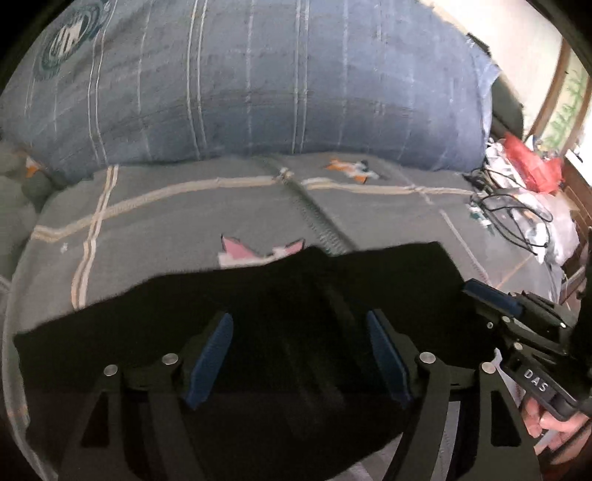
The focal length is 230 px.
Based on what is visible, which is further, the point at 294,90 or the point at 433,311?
the point at 294,90

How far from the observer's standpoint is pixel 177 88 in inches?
8.48

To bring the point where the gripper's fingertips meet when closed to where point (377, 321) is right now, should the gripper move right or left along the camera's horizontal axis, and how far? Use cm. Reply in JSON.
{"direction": "right", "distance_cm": 3.7}

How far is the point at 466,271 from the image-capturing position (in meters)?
0.24

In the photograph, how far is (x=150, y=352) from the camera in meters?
0.10

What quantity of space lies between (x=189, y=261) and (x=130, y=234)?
0.08 m

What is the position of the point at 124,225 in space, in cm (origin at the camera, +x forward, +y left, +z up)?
(18.5, 18.0, 2.8)

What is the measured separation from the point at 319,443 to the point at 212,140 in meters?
0.36

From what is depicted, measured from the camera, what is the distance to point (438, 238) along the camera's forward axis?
0.26 meters

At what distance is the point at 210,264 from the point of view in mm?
176

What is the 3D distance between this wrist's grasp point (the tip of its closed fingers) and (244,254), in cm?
8.2

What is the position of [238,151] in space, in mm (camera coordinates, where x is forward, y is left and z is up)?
(320, 92, 156)

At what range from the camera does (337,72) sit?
11.01 inches

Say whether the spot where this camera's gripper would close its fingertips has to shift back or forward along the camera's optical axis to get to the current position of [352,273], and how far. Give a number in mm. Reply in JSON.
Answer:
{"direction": "forward", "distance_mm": 33}

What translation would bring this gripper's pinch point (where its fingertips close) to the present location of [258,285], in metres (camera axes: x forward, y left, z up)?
(0.015, 0.026, 0.014)

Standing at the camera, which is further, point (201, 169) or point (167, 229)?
point (201, 169)

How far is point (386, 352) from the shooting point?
0.274 feet

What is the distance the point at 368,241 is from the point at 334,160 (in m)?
0.20

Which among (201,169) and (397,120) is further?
(397,120)

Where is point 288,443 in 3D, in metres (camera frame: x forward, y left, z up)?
(0.082, 0.005, -0.092)

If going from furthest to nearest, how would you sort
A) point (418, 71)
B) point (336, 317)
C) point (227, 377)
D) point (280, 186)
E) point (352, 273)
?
point (418, 71)
point (280, 186)
point (352, 273)
point (336, 317)
point (227, 377)

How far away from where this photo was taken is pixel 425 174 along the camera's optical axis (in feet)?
1.36

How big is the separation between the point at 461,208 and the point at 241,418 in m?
0.44

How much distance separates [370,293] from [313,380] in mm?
74

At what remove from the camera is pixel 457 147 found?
460 millimetres

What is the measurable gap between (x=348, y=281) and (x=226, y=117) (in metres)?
0.28

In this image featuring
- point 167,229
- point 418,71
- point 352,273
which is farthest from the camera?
point 418,71
